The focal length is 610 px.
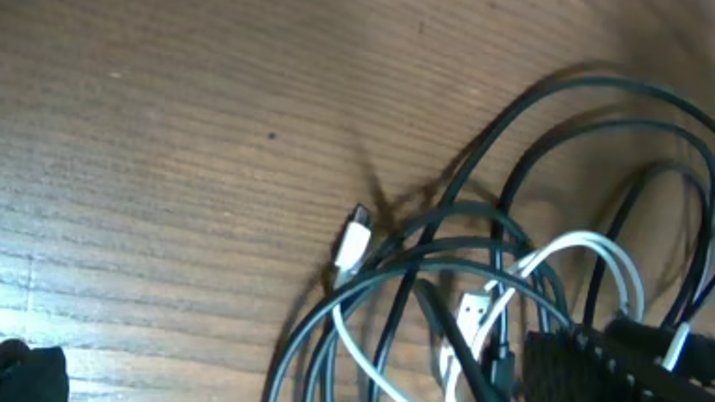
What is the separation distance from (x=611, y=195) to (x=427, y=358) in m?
0.132

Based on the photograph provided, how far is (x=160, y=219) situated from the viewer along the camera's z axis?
7.37 inches

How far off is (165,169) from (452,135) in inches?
4.70

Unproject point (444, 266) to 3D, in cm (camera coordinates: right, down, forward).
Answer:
(3.3, 2.5, 24.7)

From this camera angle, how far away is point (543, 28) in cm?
27.0

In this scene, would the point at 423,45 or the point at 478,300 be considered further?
the point at 478,300

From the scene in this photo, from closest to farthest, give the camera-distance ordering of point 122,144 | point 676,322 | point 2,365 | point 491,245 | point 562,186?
point 2,365 → point 122,144 → point 491,245 → point 562,186 → point 676,322

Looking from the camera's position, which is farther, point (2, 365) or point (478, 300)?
point (478, 300)

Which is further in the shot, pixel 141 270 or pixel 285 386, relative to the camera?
pixel 285 386

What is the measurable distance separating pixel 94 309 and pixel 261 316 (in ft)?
0.193

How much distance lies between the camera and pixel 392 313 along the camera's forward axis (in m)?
0.247

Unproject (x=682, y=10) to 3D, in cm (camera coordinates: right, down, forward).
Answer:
(16.7, -10.0, 32.7)

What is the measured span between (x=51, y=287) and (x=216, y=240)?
53 mm

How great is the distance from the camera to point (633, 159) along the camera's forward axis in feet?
1.076

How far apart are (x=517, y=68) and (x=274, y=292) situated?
14.1 centimetres

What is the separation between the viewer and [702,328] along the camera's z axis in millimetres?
404

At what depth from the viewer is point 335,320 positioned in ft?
0.750

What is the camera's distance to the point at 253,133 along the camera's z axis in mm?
200

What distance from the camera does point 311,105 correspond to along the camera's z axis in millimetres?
211

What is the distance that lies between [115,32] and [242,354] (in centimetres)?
11.7

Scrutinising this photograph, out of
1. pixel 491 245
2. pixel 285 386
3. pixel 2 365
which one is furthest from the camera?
pixel 491 245

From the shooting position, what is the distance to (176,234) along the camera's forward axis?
0.629ft

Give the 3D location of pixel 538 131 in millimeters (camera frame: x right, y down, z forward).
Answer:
(80, -32, 281)
